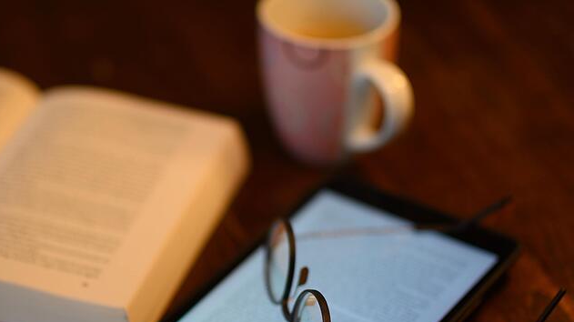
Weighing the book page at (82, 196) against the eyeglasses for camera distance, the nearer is the eyeglasses.
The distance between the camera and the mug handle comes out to 634 millimetres.
